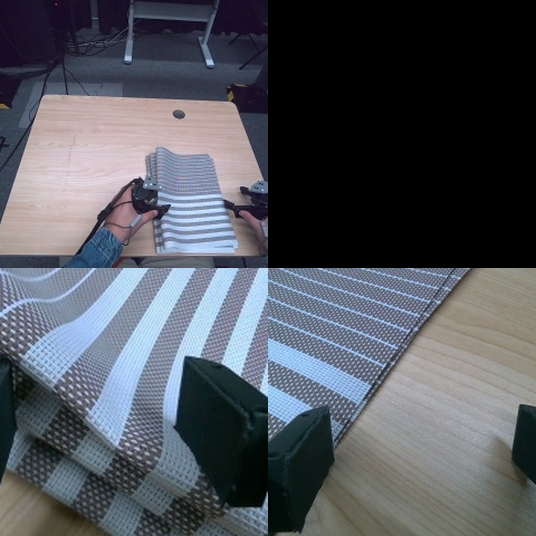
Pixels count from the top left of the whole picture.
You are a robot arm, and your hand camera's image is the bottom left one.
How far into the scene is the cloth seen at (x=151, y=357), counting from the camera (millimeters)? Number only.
162
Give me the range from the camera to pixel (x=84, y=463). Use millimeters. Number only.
107
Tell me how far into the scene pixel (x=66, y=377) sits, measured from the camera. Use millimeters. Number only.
95
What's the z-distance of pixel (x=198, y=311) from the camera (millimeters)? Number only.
192
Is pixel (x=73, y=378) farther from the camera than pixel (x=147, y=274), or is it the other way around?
pixel (x=147, y=274)
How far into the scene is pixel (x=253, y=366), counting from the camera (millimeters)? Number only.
187
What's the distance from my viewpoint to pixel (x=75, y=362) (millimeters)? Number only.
100
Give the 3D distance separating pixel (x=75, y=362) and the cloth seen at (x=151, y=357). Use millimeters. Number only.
68
